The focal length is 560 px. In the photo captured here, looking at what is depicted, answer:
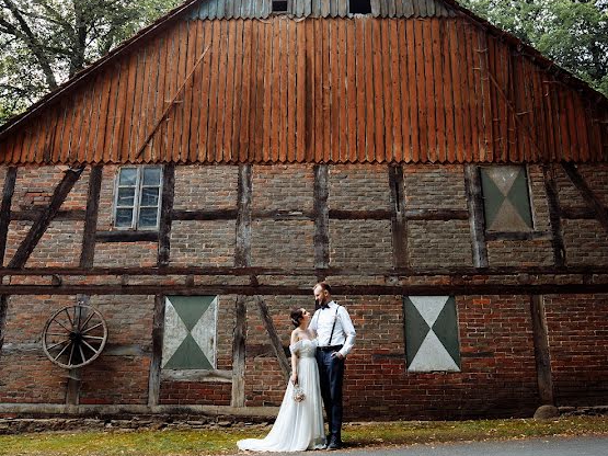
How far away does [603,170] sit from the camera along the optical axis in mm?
9131

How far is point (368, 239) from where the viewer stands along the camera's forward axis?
886cm

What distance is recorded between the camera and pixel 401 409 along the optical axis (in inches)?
328

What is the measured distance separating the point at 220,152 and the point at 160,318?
2844mm

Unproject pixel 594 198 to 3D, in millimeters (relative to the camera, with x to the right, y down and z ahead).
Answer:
(4781, -479, 9020)

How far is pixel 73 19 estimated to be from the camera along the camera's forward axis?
15.1 m

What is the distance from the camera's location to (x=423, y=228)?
8.92 m

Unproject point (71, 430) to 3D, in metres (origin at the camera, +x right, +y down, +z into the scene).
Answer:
(-3.41, 2.97, 8.38)

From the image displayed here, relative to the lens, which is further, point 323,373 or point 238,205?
point 238,205

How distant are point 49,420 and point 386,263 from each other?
5.56 m

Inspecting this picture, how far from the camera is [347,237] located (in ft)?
29.1

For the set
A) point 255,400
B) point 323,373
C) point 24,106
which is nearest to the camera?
point 323,373

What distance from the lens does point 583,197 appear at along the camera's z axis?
29.6 ft

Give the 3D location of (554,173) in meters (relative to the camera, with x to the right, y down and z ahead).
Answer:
(4.18, -0.90, 9.12)

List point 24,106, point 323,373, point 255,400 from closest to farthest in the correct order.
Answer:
point 323,373
point 255,400
point 24,106

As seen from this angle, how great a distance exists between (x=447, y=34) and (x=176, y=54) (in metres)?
4.87

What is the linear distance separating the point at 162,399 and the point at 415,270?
433cm

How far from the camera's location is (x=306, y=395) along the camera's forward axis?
6456 mm

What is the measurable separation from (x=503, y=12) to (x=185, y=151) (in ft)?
57.9

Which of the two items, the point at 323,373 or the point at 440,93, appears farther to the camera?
the point at 440,93

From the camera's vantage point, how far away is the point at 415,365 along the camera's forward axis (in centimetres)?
843

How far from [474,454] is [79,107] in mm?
8104

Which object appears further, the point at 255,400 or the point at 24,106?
the point at 24,106
